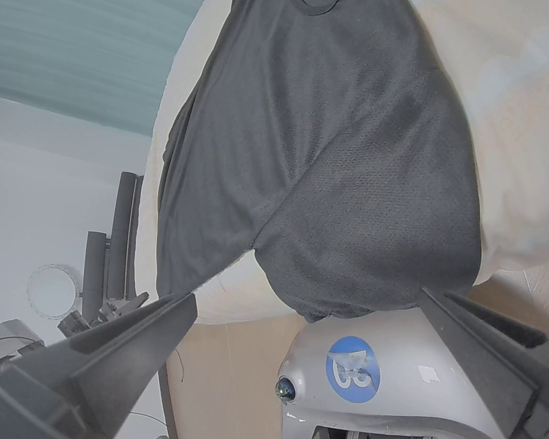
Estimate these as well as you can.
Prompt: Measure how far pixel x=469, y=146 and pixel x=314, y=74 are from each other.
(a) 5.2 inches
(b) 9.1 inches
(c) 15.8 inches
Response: a

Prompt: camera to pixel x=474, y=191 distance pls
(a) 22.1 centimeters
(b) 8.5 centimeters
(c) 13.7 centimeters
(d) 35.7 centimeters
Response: b

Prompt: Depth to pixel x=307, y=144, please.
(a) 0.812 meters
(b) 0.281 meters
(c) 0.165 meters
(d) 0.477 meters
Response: c

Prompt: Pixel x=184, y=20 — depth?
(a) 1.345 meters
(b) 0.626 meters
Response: a

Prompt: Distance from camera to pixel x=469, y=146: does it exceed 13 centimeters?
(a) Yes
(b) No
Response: b

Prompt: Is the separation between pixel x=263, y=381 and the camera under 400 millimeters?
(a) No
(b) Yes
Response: a

